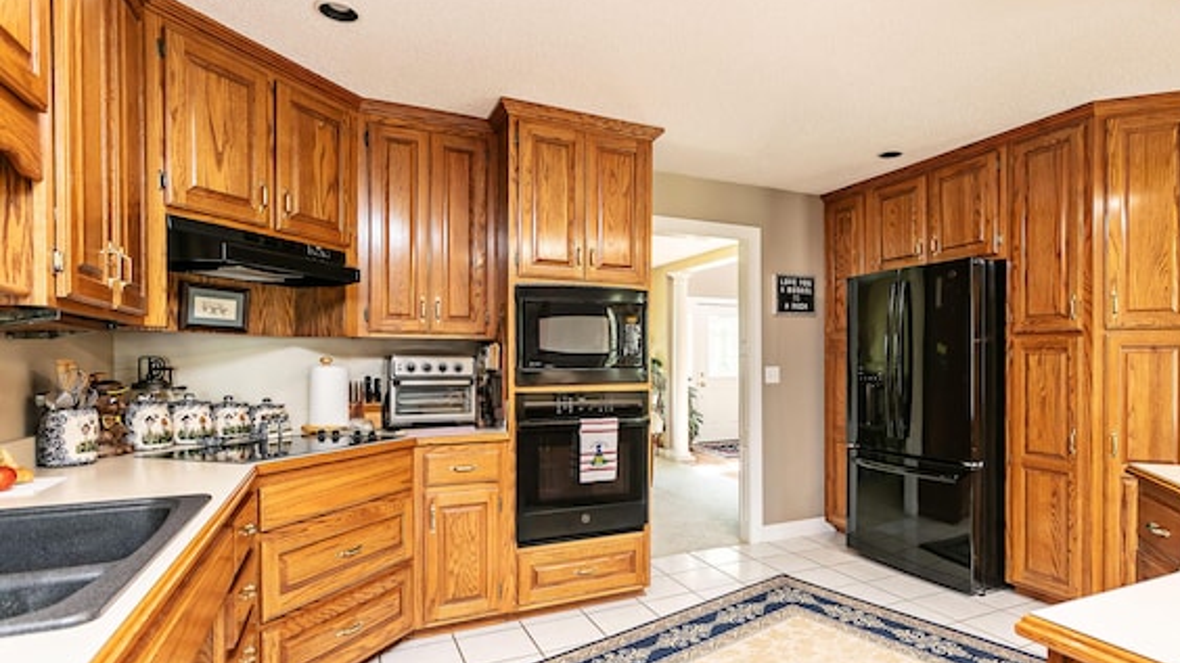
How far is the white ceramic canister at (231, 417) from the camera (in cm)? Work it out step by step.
Endpoints: (231, 395), (231, 440)
Real size ≈ 17.7 cm
Apparent size = 440 − 395 = 45 px
Focal length ≈ 630 px
Distance from the camera = focal length × real size / apparent size = 630 × 17.7 / 45 = 247.8 cm
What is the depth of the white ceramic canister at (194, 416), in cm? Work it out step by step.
Endpoints: (191, 394), (191, 445)
Real size ≈ 19.2 cm
Apparent size = 445 − 394 = 51 px
Distance from the camera = focal length × real size / apparent size = 630 × 19.2 / 51 = 237.2 cm
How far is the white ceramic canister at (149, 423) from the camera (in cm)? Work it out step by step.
Endpoints: (149, 394), (149, 452)
Real size ≈ 20.9 cm
Apparent size = 452 − 394 = 58 px
Distance from the camera = focal length × real size / apparent size = 630 × 20.9 / 58 = 227.0 cm
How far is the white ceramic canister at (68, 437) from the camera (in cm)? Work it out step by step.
Endpoints: (37, 437), (99, 437)
Real size ≈ 19.3 cm
Apparent size = 99 − 37 = 62 px
Distance from the camera = focal length × real size / apparent size = 630 × 19.3 / 62 = 196.1 cm
